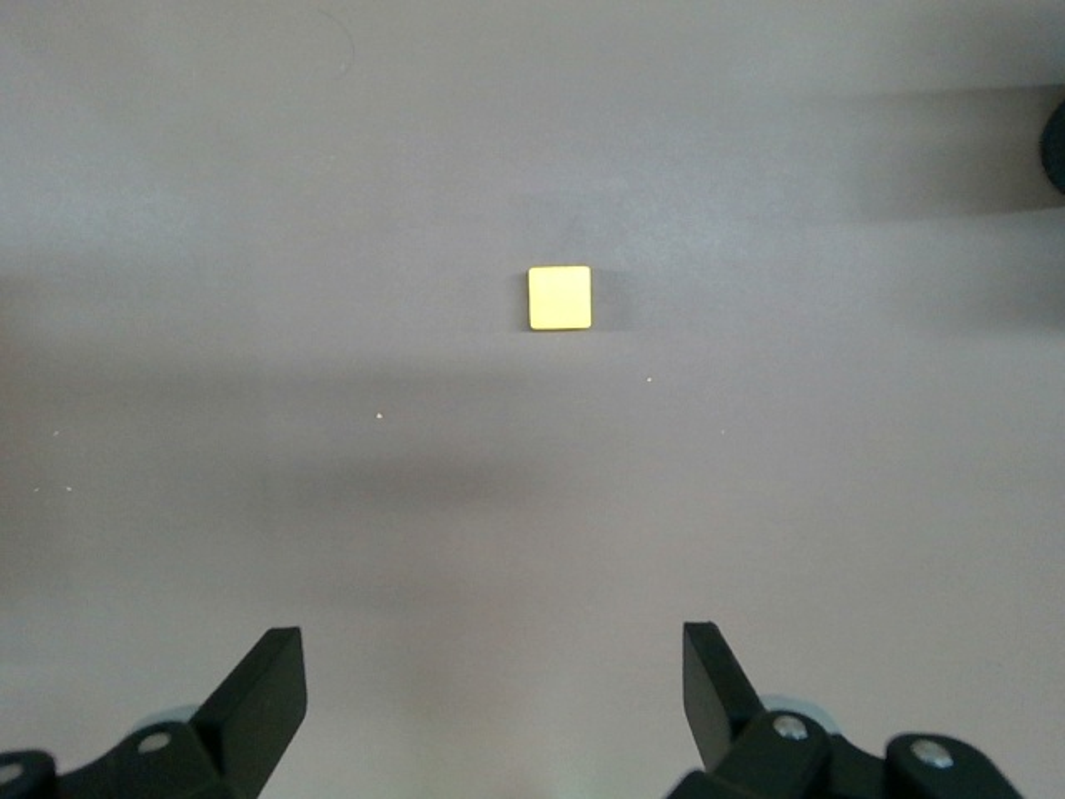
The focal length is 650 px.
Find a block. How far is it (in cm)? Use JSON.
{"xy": [561, 298], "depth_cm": 52.2}
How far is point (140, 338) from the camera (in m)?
0.588
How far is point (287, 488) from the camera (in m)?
0.607
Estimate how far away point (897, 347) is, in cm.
56.2
